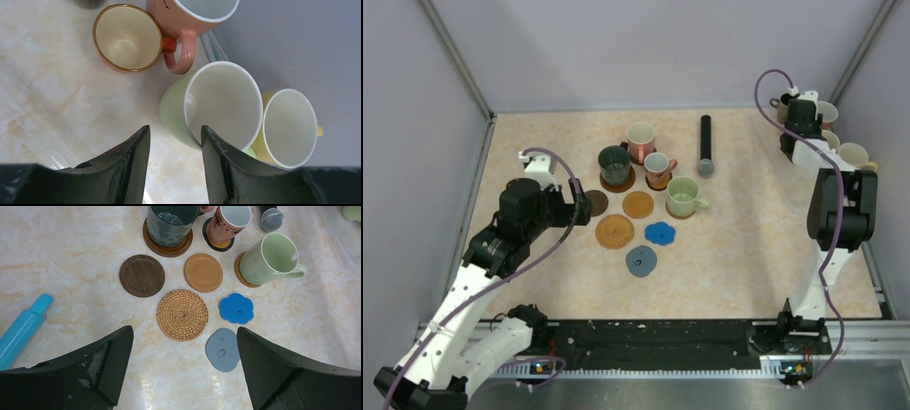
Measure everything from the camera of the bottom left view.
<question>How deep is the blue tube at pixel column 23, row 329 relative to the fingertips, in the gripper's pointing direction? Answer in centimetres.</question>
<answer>About 7.5 cm.</answer>
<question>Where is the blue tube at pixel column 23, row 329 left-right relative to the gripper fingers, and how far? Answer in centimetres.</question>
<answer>24.9 cm left, more or less.</answer>
